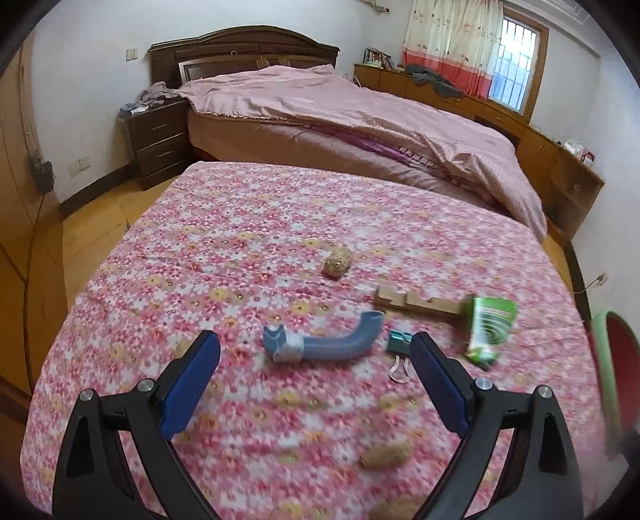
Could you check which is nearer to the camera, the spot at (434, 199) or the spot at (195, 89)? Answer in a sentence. Comparing the spot at (434, 199) with the spot at (195, 89), the nearer to the camera is the spot at (434, 199).
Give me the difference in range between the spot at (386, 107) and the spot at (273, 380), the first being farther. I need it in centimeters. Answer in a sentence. The additional distance from the camera to the spot at (386, 107), beyond the spot at (273, 380), is 104.7 cm.
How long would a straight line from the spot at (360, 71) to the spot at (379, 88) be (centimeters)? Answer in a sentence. A straight line from the spot at (360, 71) to the spot at (379, 88) would be 38.4 cm long.
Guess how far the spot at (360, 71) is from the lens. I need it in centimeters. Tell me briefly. The spot at (360, 71) sits 250.3 cm from the camera.
